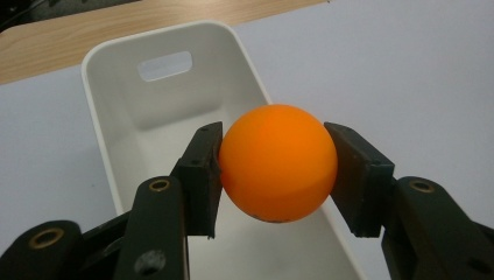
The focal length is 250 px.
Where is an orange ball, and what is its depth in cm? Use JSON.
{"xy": [279, 160], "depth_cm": 8.2}
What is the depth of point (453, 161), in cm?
25.6
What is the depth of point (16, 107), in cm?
24.9
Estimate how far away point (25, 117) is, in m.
0.246
